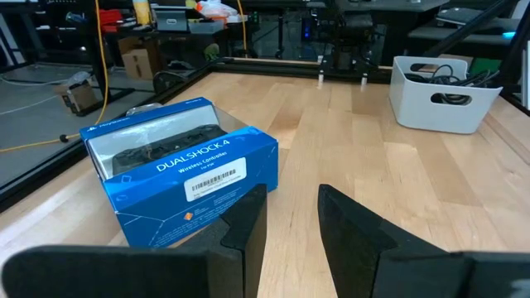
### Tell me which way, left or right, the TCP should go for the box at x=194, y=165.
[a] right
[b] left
b

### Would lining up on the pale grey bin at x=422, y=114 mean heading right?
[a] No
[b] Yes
b

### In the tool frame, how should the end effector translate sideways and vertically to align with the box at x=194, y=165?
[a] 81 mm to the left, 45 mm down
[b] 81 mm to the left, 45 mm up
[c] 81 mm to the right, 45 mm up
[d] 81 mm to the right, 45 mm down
a

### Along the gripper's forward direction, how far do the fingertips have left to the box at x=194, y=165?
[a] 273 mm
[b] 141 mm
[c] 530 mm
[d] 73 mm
b

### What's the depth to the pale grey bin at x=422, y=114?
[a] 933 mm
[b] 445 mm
b

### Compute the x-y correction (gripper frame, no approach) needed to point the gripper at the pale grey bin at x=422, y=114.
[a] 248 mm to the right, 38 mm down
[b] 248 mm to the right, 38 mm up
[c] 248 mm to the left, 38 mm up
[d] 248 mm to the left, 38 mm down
a

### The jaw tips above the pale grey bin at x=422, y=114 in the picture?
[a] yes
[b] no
b

